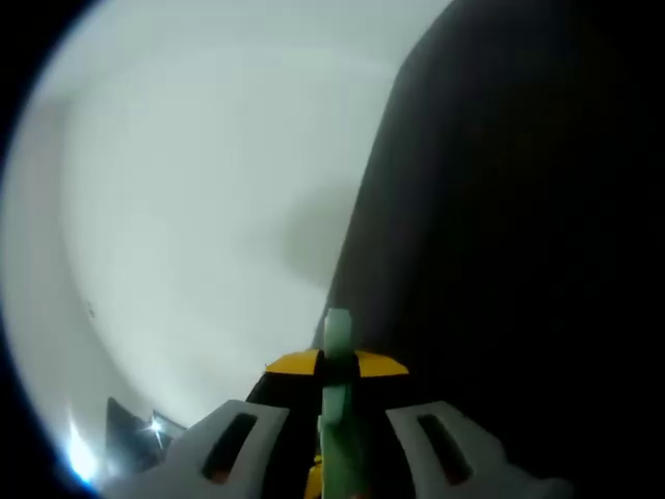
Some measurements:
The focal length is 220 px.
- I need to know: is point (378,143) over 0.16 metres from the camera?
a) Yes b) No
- a
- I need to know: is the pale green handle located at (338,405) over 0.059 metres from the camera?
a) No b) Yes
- b
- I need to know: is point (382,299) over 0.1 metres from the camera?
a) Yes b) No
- a
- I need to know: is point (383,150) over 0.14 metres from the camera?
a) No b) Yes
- b
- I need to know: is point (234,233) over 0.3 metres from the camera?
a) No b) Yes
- b
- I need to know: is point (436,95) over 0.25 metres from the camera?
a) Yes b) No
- b
